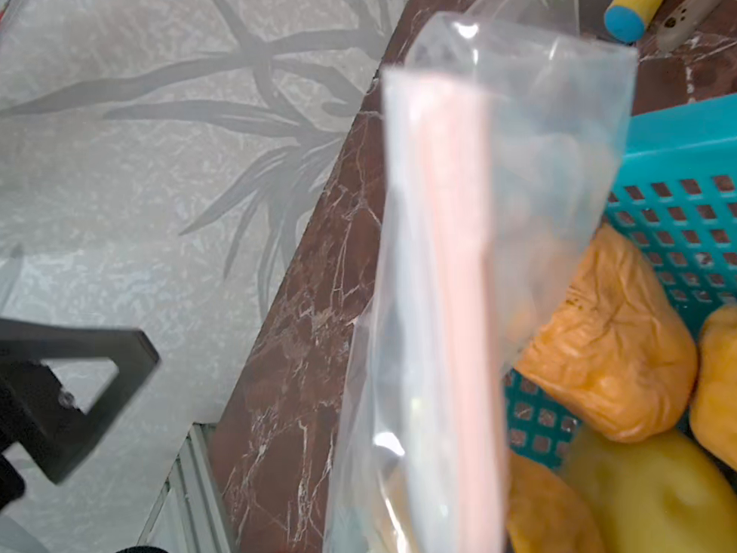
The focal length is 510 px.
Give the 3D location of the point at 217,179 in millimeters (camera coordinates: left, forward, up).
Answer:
(178, 666, 114)

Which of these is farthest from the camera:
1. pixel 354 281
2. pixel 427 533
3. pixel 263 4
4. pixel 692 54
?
pixel 263 4

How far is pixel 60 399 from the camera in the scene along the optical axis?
0.242 m

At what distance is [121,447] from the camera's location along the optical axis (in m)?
0.715

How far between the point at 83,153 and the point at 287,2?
280 millimetres

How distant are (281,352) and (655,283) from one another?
0.467 meters

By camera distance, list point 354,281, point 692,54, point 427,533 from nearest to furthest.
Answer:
1. point 427,533
2. point 692,54
3. point 354,281

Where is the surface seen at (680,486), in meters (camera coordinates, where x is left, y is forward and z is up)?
(-0.112, 0.169, -0.070)

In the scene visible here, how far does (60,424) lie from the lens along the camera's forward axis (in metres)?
0.239

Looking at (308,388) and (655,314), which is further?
(308,388)

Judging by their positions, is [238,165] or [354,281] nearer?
[354,281]

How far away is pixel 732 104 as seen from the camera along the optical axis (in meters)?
0.132

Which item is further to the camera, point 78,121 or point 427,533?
point 78,121

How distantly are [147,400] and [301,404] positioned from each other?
0.934 ft

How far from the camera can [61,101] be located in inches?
23.12

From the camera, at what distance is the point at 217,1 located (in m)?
0.611

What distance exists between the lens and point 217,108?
643 mm

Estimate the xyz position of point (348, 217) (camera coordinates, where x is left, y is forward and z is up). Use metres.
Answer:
(0.018, 0.564, 0.061)

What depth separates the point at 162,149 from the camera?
2.084ft

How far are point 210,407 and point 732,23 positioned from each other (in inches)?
27.80

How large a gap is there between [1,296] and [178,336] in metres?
0.175

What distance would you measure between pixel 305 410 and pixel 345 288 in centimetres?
11.2

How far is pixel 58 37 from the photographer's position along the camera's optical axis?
57.1cm
